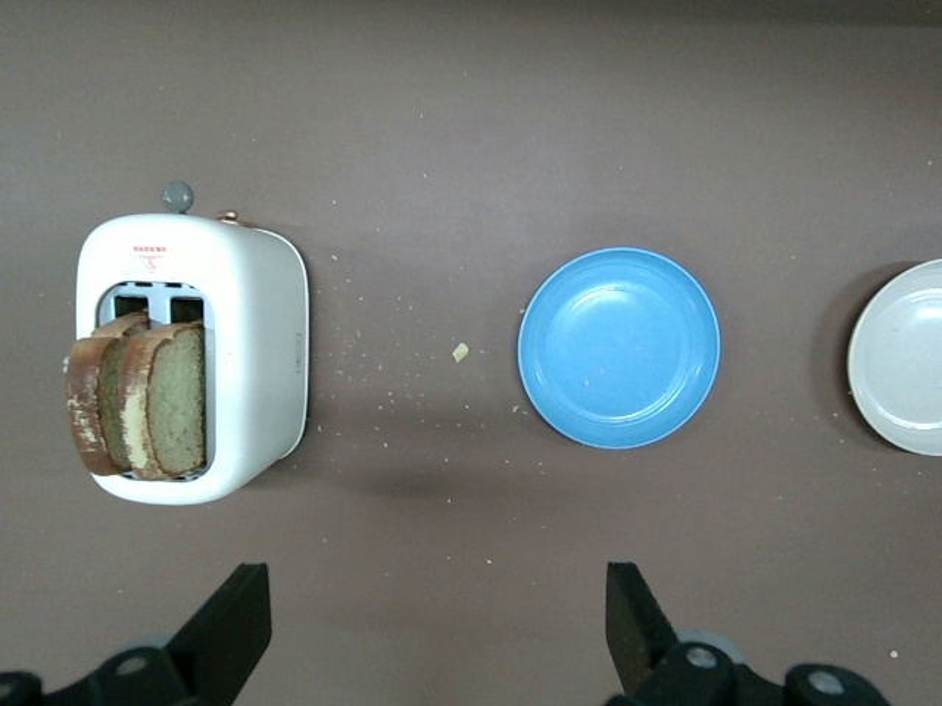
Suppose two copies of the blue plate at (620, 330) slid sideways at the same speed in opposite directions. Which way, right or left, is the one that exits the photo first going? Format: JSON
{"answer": "right"}
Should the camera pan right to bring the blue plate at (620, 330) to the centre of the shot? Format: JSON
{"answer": "yes"}
